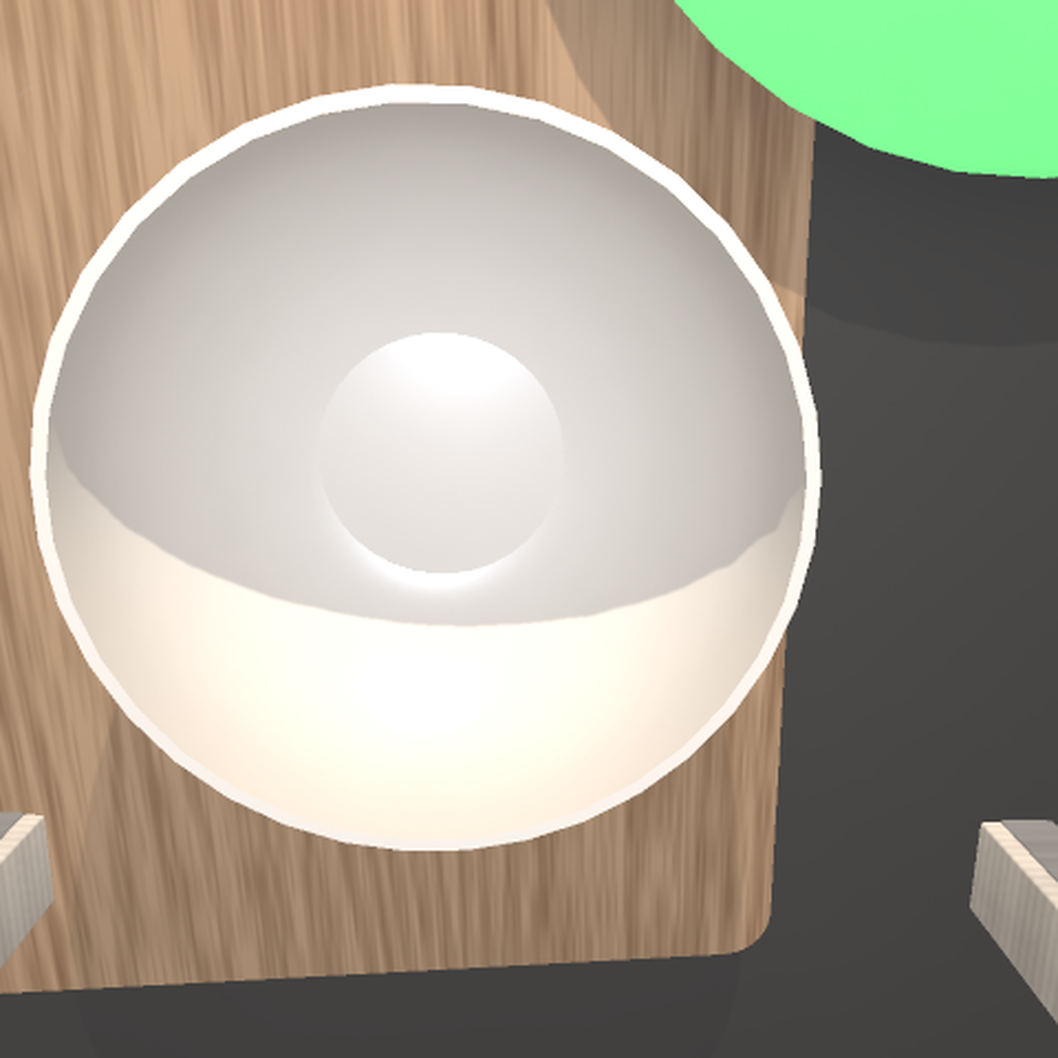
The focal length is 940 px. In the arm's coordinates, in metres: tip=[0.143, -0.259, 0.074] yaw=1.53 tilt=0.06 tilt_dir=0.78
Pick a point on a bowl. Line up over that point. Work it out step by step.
Bowl: at (426, 468)
Where the gripper would land: (486, 486)
Gap right in the picture ~ -0.015 m
Gap up in the picture ~ 0.004 m
Picture right, in the arm's axes = (cos(yaw), sin(yaw)) = (cos(1.53), sin(1.53)) = (0.041, 0.999)
Picture up, in the arm's axes = (-sin(yaw), cos(yaw)) = (-0.999, 0.041)
Move = gap right * picture right + gap up * picture up = -0.015 * (0.041, 0.999) + 0.004 * (-0.999, 0.041) = (-0.005, -0.015) m
Target = tip + move = (0.143, -0.259) + (-0.005, -0.015) = (0.138, -0.274) m
Distance to move = sqrt((-0.005)**2 + (-0.015)**2) = 0.016 m
Lined up already (within 0.02 m)? 0.016 < 0.02, so yes
